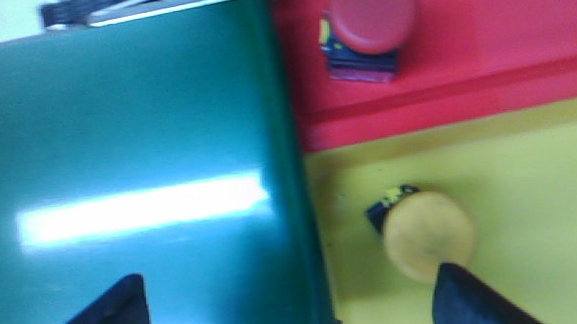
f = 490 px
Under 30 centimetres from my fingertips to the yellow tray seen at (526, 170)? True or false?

True

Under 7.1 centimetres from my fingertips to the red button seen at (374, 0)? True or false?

False

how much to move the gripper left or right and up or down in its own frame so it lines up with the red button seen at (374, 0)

3.6 centimetres right and 6.7 centimetres up

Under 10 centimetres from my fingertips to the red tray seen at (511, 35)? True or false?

False

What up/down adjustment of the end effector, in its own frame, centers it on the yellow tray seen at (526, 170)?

2.6 centimetres down

